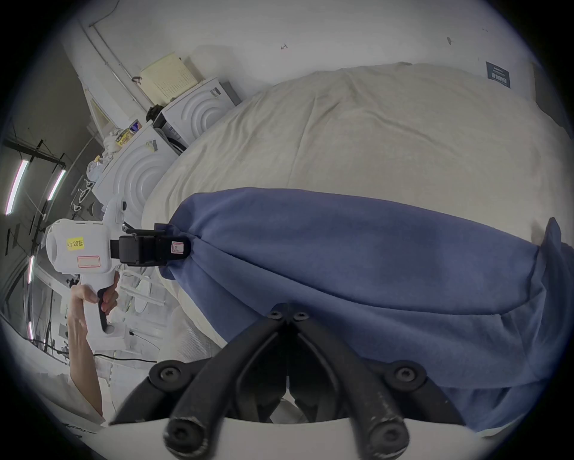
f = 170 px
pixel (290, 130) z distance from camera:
29.5 centimetres
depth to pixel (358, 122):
22.0 centimetres
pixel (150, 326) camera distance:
81.7 centimetres
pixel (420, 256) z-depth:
10.2 centimetres
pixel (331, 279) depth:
12.7 centimetres
